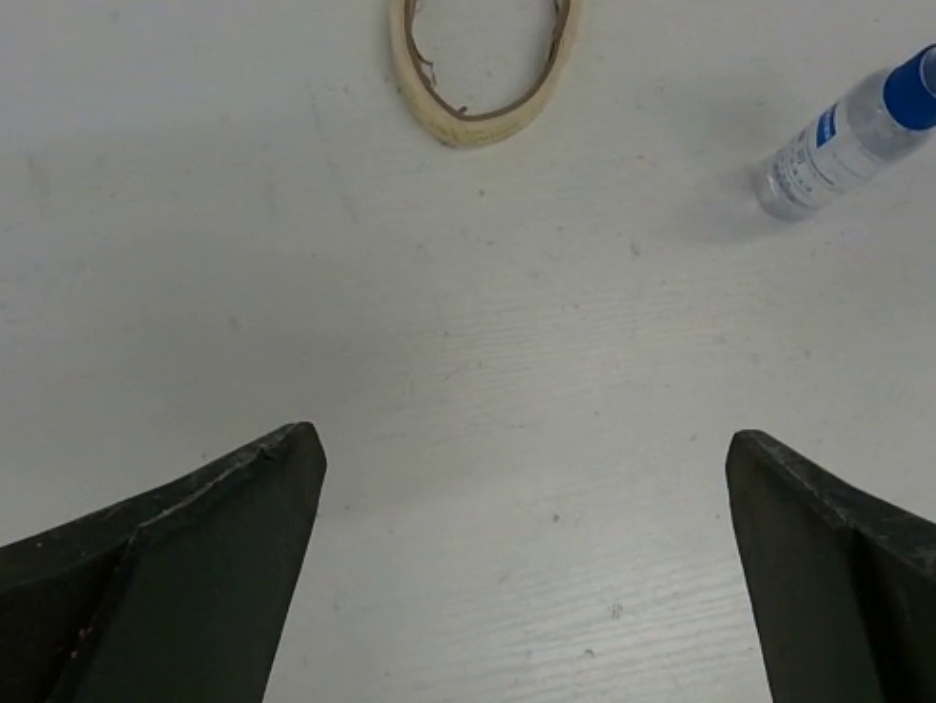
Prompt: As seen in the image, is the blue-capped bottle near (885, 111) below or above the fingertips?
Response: above

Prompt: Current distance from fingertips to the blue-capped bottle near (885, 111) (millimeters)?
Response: approximately 183 mm

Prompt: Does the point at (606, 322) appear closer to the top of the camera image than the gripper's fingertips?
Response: yes

